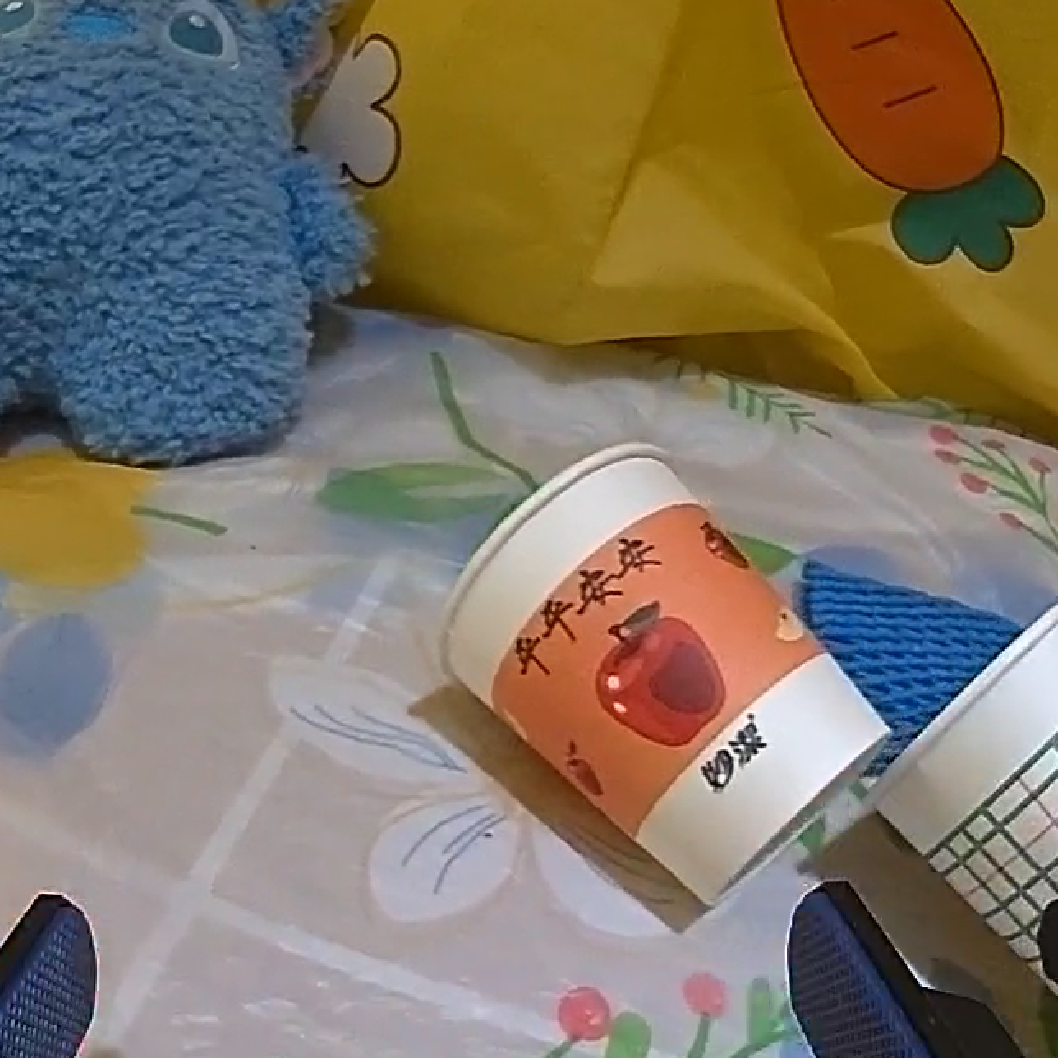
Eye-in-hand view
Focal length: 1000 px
Question: For a person facing the camera, which one is on their right, the blue plush toy or the white grid-print cup at (1052, 779)?
Answer: The blue plush toy

Question: In the camera's image, would moving the orange apple-print cup at (615, 625) straight to the left head it toward the white grid-print cup at (1052, 779)?
Answer: No

Question: After exchanging the positions of the blue plush toy and the white grid-print cup at (1052, 779), would the camera see the white grid-print cup at (1052, 779) as the more distant of the two?
Answer: Yes

Question: If this photo were flipped left-to-right, would the orange apple-print cup at (615, 625) appear to the right or left of the blue plush toy?
Answer: Left

Question: Reading the image line by line, starting at the top like a page of text, which of the blue plush toy or the orange apple-print cup at (615, 625) comes later?
Answer: The orange apple-print cup

Question: Reading the photo as a north-up map, which of the blue plush toy or the orange apple-print cup at (615, 625) would you reach first when walking in from its northern edge?
Answer: The blue plush toy

